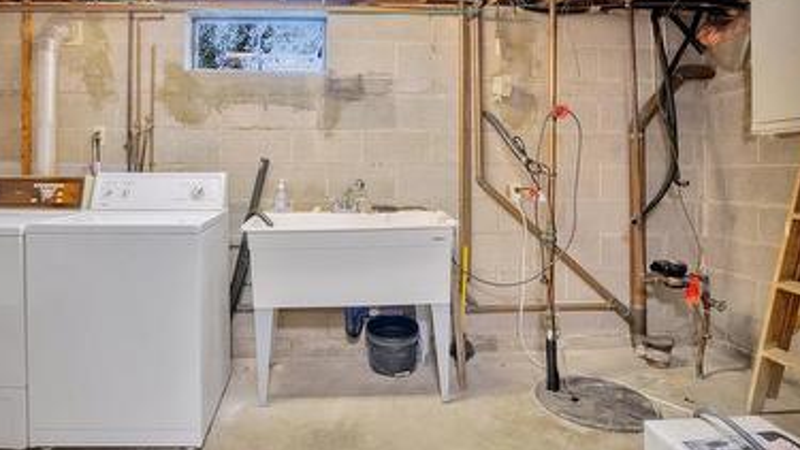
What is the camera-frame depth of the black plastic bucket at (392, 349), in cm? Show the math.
Opposite edges: (392, 313), (392, 377)
Actual size across the line of sight ≈ 35.2 cm
Size in pixels = 377 - 313 = 64 px
Focal length ≈ 520 px
Depth = focal length × actual size / size in pixels = 520 × 35.2 / 64 = 286.0 cm
